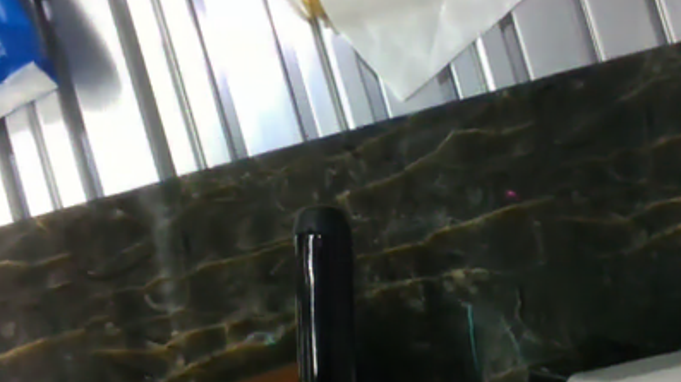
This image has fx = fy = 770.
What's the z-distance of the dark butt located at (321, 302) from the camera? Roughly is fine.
16 cm
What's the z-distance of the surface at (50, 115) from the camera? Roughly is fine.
41 cm
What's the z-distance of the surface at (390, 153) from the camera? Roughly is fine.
41 cm
